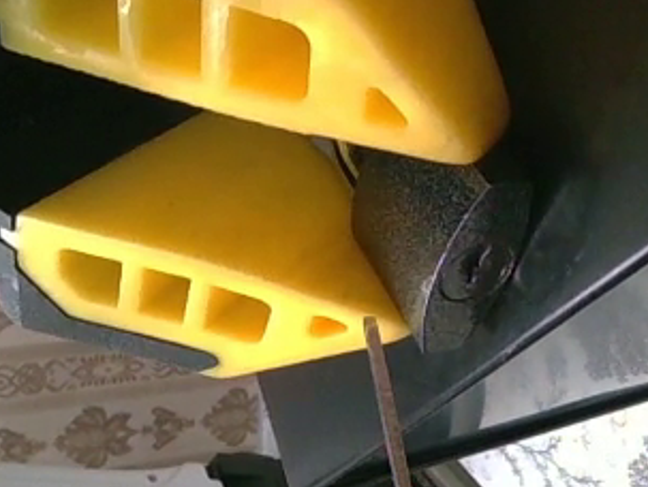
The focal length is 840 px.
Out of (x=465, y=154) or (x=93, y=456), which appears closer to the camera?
(x=465, y=154)

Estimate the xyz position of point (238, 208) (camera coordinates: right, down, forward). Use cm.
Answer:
(-1.4, -0.6, 14.1)

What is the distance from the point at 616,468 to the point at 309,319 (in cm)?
27.4

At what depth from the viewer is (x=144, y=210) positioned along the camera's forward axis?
0.14m

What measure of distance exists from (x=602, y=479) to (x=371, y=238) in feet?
0.94

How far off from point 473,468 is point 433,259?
0.38m

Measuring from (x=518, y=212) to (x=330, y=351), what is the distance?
39mm

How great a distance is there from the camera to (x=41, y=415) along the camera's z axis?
0.77 m

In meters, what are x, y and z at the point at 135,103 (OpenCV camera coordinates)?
(-0.034, -0.026, 0.161)

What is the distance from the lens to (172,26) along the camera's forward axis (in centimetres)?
10.3

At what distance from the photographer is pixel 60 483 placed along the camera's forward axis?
0.41m

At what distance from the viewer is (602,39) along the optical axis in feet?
0.33

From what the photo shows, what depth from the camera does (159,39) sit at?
0.10 m

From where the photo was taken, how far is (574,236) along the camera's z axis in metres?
0.11

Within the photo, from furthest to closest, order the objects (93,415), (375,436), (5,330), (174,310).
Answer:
(93,415), (5,330), (375,436), (174,310)

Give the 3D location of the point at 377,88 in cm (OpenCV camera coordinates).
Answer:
(0.7, -1.8, 9.9)

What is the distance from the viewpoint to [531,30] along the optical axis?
4.28 inches

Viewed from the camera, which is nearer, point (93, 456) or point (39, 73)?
point (39, 73)

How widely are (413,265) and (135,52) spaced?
0.147 ft

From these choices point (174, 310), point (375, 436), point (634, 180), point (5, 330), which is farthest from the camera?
point (5, 330)

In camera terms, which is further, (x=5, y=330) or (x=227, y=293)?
(x=5, y=330)

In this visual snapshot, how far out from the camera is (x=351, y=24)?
9.4 centimetres
